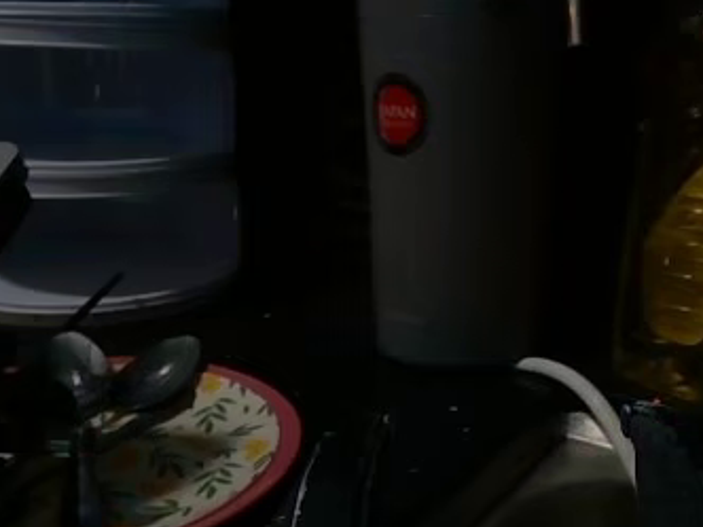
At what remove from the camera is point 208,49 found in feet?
2.17

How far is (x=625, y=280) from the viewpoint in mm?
515

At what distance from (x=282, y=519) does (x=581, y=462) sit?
1.379 feet

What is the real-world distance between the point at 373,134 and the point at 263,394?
0.17 metres

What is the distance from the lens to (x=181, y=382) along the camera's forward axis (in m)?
0.47

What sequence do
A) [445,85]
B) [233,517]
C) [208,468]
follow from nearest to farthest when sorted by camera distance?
[233,517]
[208,468]
[445,85]

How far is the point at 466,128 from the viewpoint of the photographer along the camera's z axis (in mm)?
482

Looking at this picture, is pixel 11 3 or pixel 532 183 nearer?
pixel 532 183

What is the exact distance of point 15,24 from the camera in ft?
2.05

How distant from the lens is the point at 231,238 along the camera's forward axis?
2.307 ft

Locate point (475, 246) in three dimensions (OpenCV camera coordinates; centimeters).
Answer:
(7.3, -1.1, 50.1)

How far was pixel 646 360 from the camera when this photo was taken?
1.671 feet

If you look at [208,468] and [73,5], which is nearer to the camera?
[208,468]

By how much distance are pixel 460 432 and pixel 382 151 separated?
173 mm

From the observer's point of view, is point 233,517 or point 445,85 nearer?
point 233,517

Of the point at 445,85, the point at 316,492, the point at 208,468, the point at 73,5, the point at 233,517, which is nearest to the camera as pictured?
the point at 316,492

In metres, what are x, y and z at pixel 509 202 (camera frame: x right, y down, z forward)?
(0.092, -0.037, 0.496)

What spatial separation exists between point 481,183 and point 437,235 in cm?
4.1

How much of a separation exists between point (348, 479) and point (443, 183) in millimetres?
414

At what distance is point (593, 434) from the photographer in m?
0.49

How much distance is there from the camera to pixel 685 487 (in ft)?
0.28

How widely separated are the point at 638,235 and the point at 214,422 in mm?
270

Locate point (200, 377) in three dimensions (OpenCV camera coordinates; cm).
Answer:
(-8.4, 6.3, 48.5)
